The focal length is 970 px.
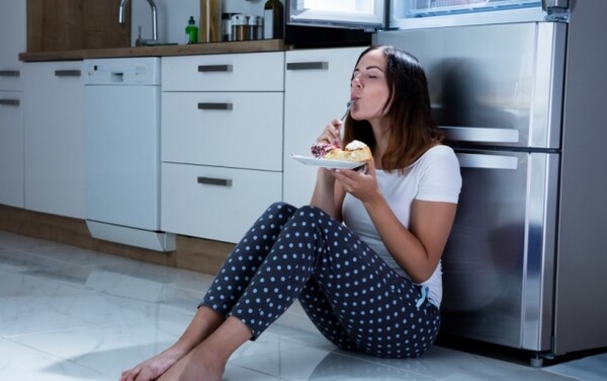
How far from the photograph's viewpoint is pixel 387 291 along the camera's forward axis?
86.0 inches

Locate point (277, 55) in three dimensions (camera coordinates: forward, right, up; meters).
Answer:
(3.33, -0.09, 0.46)

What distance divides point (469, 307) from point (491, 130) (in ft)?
1.50

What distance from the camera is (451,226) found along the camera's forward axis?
7.61 ft

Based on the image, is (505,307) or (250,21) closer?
(505,307)

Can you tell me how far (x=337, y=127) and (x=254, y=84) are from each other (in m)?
1.04

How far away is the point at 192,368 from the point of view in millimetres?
2029

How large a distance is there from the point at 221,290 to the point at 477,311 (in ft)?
2.36

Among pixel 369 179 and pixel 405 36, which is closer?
pixel 369 179

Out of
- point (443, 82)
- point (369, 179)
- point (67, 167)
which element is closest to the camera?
point (369, 179)

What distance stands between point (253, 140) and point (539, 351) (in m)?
1.43

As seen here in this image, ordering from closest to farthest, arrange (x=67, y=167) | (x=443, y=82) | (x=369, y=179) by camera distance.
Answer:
(x=369, y=179), (x=443, y=82), (x=67, y=167)

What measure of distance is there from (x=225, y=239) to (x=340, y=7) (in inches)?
46.9

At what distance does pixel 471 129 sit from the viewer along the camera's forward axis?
2.46 m

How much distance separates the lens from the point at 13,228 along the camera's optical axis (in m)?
4.93

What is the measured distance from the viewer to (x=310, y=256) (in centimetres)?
208

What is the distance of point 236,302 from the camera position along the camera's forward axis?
2.14 meters

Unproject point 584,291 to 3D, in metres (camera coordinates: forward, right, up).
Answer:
(2.43, 0.70, -0.25)

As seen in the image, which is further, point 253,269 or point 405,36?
point 405,36

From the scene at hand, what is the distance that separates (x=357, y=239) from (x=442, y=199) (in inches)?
9.2

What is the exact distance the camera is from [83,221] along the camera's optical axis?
14.5 feet

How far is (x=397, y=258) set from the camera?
2.22 meters

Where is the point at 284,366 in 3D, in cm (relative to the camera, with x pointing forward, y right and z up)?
(235, -5, -43)
